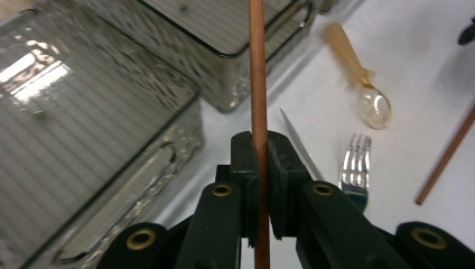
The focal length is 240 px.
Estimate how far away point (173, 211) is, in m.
0.186
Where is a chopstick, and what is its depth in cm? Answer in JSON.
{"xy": [467, 122], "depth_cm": 23.4}
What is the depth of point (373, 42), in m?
0.275
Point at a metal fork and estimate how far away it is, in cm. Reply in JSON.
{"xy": [353, 178], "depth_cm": 20.4}
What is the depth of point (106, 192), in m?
0.119
